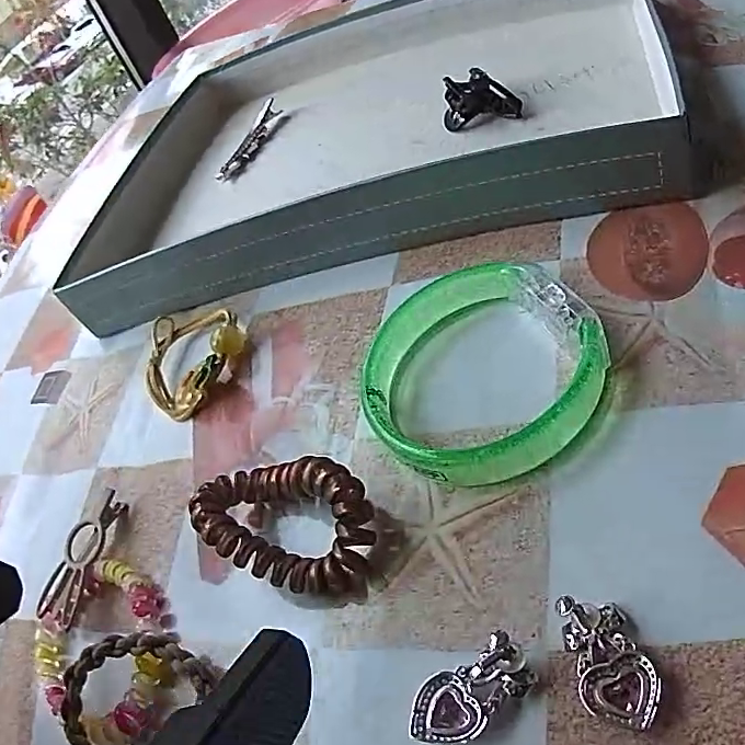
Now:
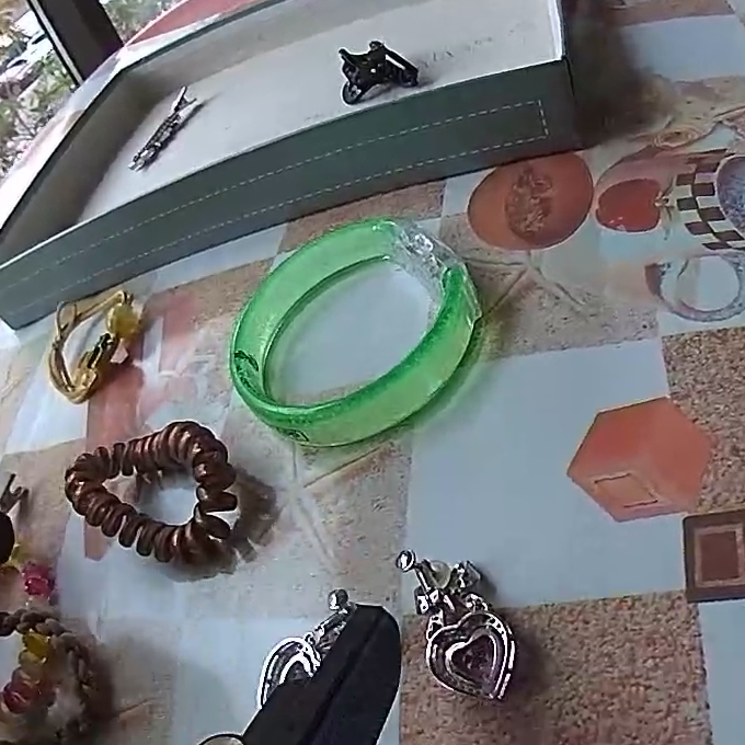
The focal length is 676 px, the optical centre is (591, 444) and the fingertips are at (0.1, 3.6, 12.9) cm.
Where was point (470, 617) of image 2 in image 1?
[620, 656]
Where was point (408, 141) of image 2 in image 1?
[527, 183]
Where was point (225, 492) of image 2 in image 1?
[362, 528]
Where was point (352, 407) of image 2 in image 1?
[495, 452]
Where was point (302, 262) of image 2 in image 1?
[425, 299]
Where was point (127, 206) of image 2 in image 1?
[231, 227]
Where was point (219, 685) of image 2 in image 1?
[363, 713]
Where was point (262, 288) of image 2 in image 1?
[384, 322]
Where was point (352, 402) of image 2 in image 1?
[495, 448]
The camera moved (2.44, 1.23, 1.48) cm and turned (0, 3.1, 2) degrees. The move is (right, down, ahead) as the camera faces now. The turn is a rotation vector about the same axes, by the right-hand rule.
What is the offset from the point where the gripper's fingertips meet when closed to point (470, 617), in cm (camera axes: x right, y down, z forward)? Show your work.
Match in image 1: (620, 656)
Lens distortion: small
Corrected for the turn = (620, 656) rotated by (0, -3.1, -2) degrees = (591, 655)
Disparity in x = 591 - 470 = 121 px
Pixels from centre = 591 - 591 = 0 px
Depth = (focal length * move right - pixels from centre * move ahead) / disparity = (676 * 2.44 - 0 * 1.48) / 121 = (1649.44 - 0) / 121 = 1649.44 / 121 = 13.6 cm
Right of the camera = (x - centre x) * depth / focal length = (470 - 591) * 13.6 / 676 = -2.4 cm
Down from the camera = (y - centre y) * depth / focal length = (617 - 444) * 13.6 / 676 = 3.5 cm
From the fingertips = (right, down, depth) - fingertips = (-2.4, 3.5, 13.6) - (0.1, 3.6, 12.9) = (-2.5, -0.1, 0.7) cm
If I closed now, would that point be between the fingertips? maybe
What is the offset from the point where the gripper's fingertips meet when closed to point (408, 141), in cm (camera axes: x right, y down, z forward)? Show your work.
Match in image 1: (527, 183)
Lens distortion: too large to triangulate
Depth by eye: about 20.4 cm
Right of the camera: about -6.1 cm
Down from the camera: about -10.1 cm
From the fingertips = (right, down, depth) - fingertips = (-6.1, -10.1, 20.4) - (0.1, 3.6, 12.9) = (-6.2, -13.7, 7.5) cm
If I closed now, would that point be between the fingertips? no
